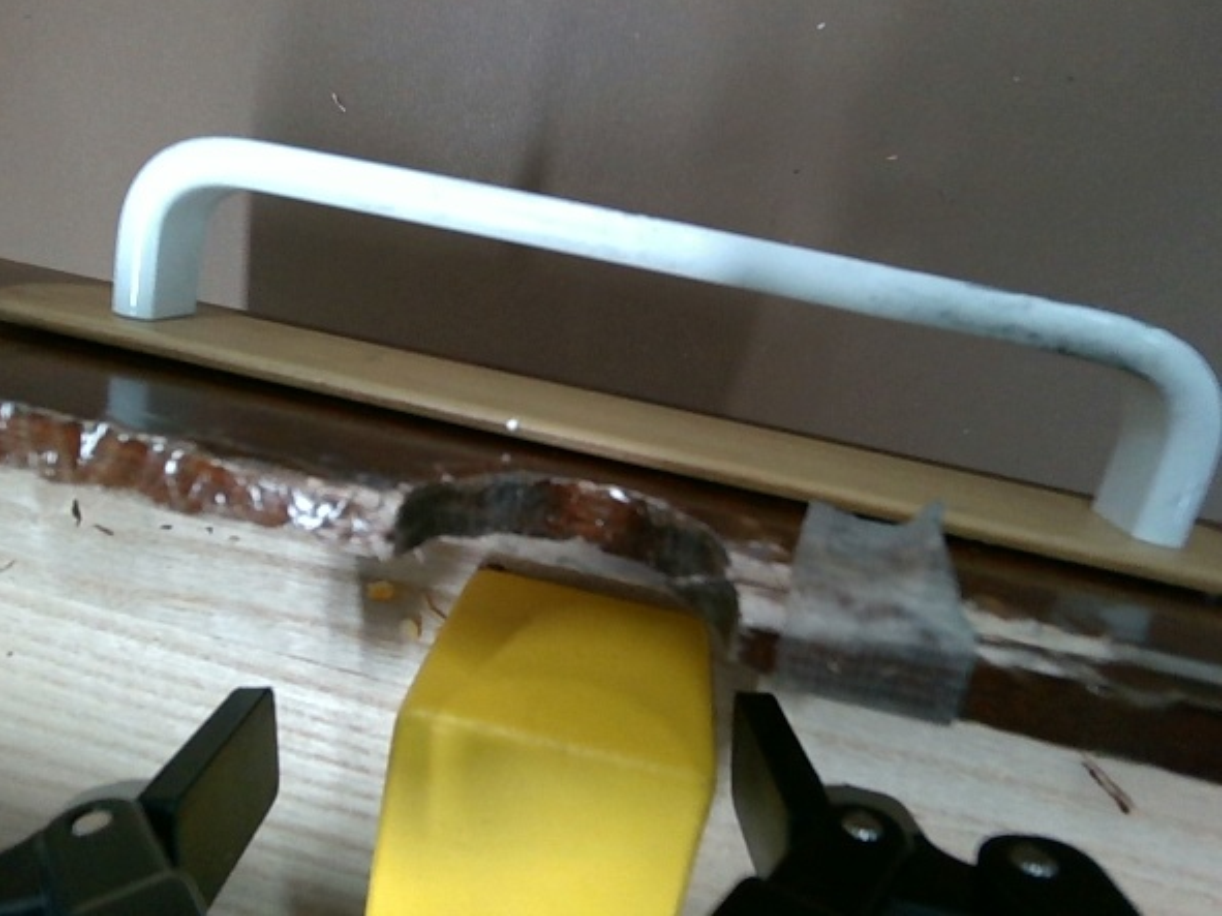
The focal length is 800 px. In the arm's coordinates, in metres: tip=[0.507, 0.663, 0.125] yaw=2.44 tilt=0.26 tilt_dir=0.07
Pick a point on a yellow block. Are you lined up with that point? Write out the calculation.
Yellow block: at (551, 753)
Going straight down, the gripper lands at: (512, 714)
Offset right in the picture ≈ 0.015 m
Offset up in the picture ≈ 0.024 m, ignoring height (the point only appears below the landing spot because of the viewpoint)
Picture right, in the arm's axes = (cos(yaw), sin(yaw)) = (cos(2.44), sin(2.44)) = (-0.764, 0.645)
Picture up, in the arm's axes = (-sin(yaw), cos(yaw)) = (-0.645, -0.764)
Move = offset right * picture right + offset up * picture up = 0.015 * (-0.764, 0.645) + 0.024 * (-0.645, -0.764) = (-0.027, -0.009) m
Goal = tip + move = (0.507, 0.663) + (-0.027, -0.009) = (0.480, 0.654) m
Length of the move = sqrt((-0.027)^2 + (-0.009)^2) = 0.028 m
Lined up (within 0.02 m)? 0.028 >= 0.02, so no
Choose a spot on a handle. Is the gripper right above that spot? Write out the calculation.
Handle: at (685, 257)
Going straight down, the gripper lands at: (512, 714)
Offset right in the picture ≈ 0.032 m
Offset up in the picture ≈ 0.094 m
Picture right, in the arm's axes = (cos(yaw), sin(yaw)) = (cos(2.44), sin(2.44)) = (-0.764, 0.645)
Picture up, in the arm's axes = (-sin(yaw), cos(yaw)) = (-0.645, -0.764)
Move = offset right * picture right + offset up * picture up = 0.032 * (-0.764, 0.645) + 0.094 * (-0.645, -0.764) = (-0.085, -0.051) m
Goal = tip + move = (0.507, 0.663) + (-0.085, -0.051) = (0.422, 0.612) m
Length of the move = sqrt((-0.085)^2 + (-0.051)^2) = 0.099 m
Lined up (within 0.02 m)? 0.099 >= 0.02, so no
